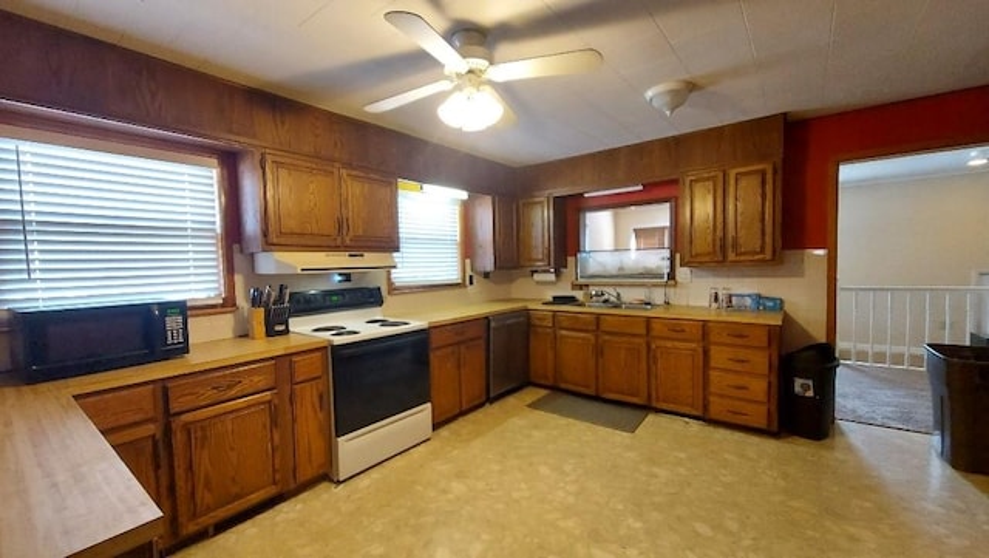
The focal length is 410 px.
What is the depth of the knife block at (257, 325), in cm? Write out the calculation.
Opposite edges: (256, 307), (257, 340)
Actual size ≈ 20.8 cm
Size in pixels = √((257 − 256)² + (340 − 307)²) = 33 px
Depth = focal length × actual size ÷ size in pixels = 410 × 20.8 ÷ 33 = 258.4 cm
